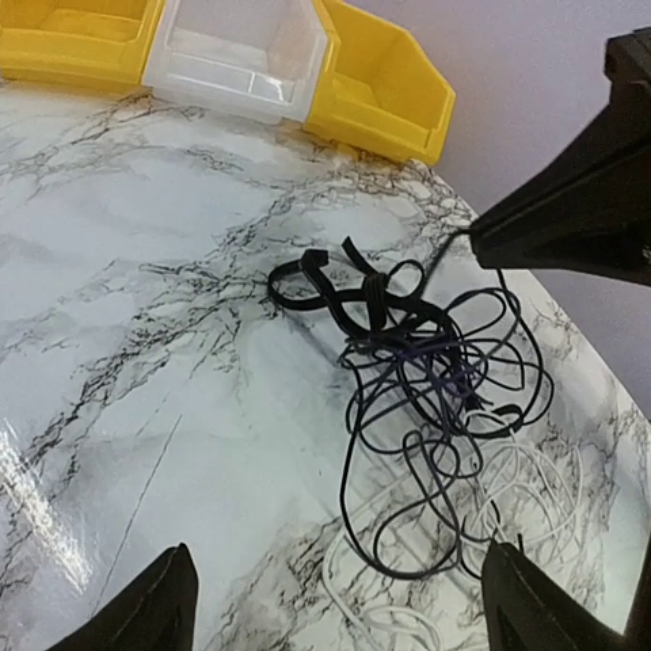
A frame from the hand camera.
Q1. As seen in the picture, which way should the gripper move horizontally to make room between itself and the white bin at (220, 71)?
A1. right

Q2. Quick check: is the gripper on the right side of the yellow plastic bin at (373, 114)? (Y/N)
A2. N

Q3. If we drive the gripper forward 610 mm, do the fingertips stop short of the point where they'd be even with the white bin at (220, 71)? (Y/N)
A3. N

